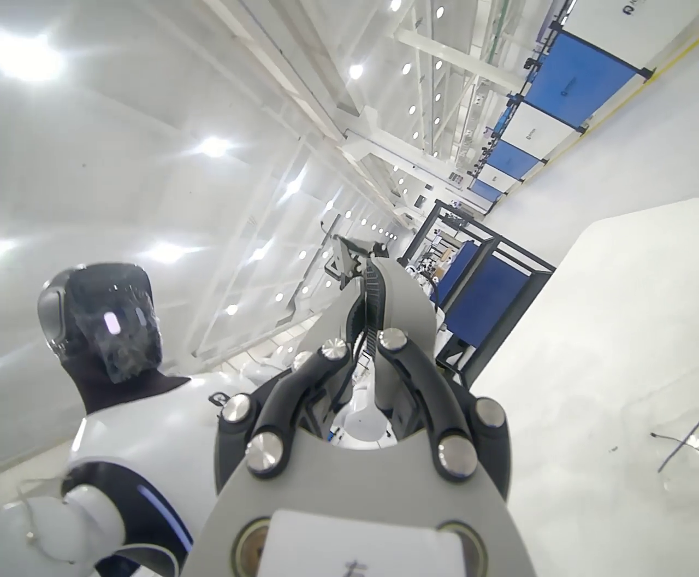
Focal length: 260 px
the surface at [80, 496] to the surface at [158, 476] straight line - 94 millimetres
the surface at [634, 288] to the surface at [627, 446] straight line - 270 millimetres
the surface at [540, 477] to the surface at [497, 538] straight line - 468 millimetres
depth of the surface at [627, 446] - 276 millimetres
viewer distance to the surface at [80, 496] - 288 millimetres
measured depth of the surface at [81, 343] - 398 millimetres
larger camera distance the surface at [497, 538] or the surface at [540, 477] - The surface at [540, 477]
